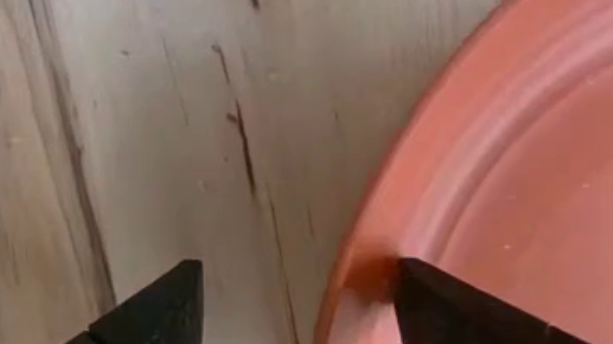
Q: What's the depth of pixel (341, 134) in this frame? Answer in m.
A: roughly 0.11 m
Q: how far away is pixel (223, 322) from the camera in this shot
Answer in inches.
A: roughly 4 in
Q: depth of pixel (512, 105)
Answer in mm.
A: roughly 106 mm
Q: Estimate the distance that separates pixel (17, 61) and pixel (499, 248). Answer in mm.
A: roughly 103 mm
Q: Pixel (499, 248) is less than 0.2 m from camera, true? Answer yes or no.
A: yes
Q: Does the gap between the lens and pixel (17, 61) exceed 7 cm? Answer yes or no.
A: yes
